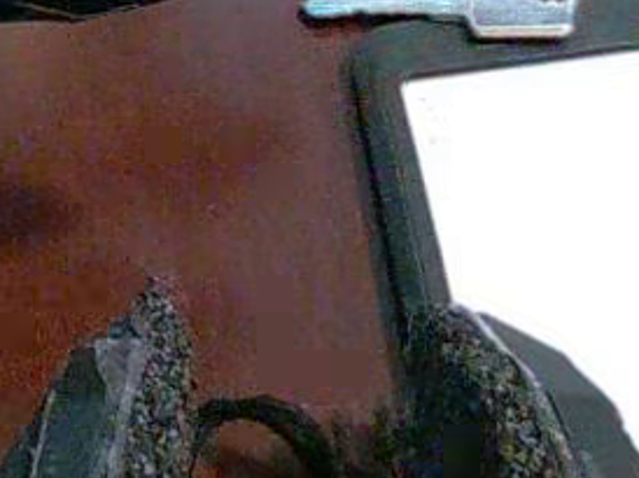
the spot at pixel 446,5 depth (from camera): 18.6 cm
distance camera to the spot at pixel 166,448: 8.3 cm
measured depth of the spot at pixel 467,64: 17.8 cm
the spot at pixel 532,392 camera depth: 8.3 cm
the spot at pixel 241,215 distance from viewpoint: 16.3 cm
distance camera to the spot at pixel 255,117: 17.5 cm
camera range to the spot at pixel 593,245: 15.6 cm
